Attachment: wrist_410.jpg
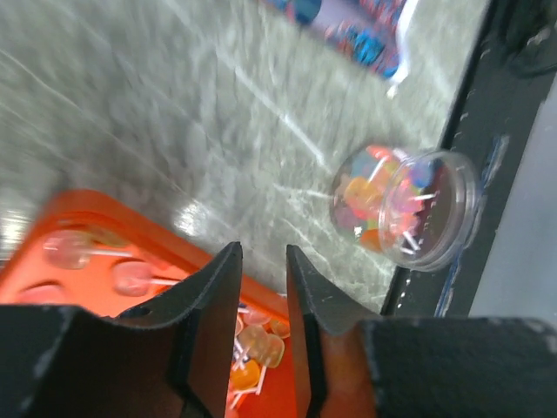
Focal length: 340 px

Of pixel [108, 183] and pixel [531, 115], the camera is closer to pixel [108, 183].
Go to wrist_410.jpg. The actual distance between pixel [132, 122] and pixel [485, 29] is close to 12.1 in.
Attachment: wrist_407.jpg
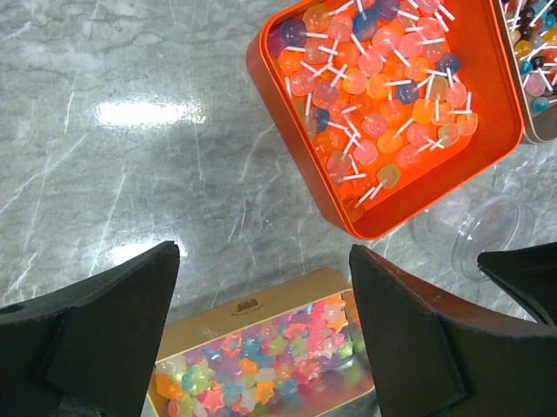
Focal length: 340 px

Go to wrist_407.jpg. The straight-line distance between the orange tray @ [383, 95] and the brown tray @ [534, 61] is 6.7 in.
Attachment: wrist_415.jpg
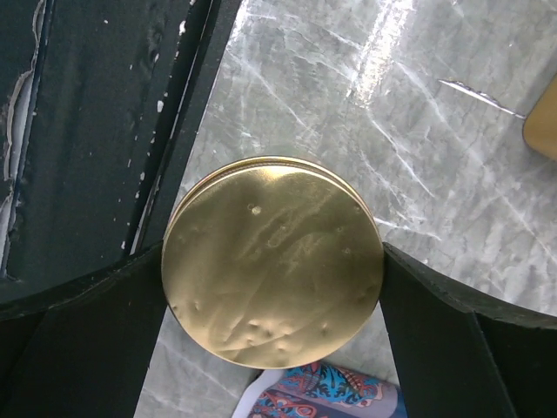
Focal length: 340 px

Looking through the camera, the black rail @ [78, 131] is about 6.8 in away.
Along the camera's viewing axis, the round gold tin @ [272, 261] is 4.5 in out.
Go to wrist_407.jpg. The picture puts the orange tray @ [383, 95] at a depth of 12.1 in.
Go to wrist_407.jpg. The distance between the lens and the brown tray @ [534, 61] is 13.3 in.
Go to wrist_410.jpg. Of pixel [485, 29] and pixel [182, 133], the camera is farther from pixel [485, 29].
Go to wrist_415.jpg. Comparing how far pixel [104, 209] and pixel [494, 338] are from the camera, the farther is pixel [104, 209].
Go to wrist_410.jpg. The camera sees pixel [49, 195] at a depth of 6.7 in.
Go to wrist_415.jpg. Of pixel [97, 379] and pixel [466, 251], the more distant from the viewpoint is pixel [466, 251].
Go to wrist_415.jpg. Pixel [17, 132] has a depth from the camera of 6.7 in.
